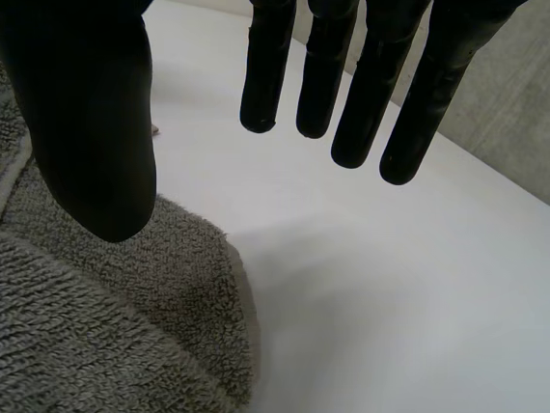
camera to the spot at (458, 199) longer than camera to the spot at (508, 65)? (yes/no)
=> No.
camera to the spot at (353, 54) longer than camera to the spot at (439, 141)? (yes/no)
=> Yes.
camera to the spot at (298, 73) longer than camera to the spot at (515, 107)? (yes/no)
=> Yes.
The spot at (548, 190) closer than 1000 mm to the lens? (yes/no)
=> Yes.
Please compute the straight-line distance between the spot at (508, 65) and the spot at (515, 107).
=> Approx. 61 mm.
